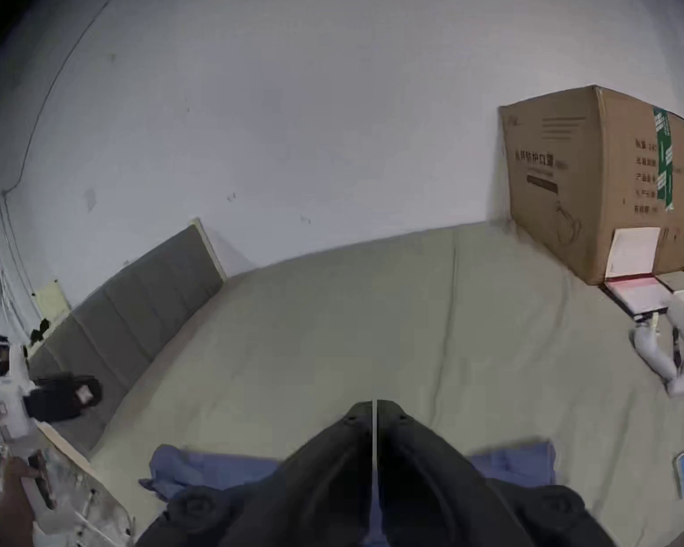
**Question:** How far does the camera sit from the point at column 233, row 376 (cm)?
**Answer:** Its depth is about 56.1 centimeters.

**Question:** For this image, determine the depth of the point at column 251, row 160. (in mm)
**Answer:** 1061 millimeters.

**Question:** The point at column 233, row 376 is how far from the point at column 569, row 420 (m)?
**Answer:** About 0.695 meters.

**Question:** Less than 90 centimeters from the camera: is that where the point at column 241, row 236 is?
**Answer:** no

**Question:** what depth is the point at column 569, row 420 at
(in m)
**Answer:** It's 0.215 meters away.

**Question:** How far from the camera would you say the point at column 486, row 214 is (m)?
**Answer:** 0.982 meters from the camera.

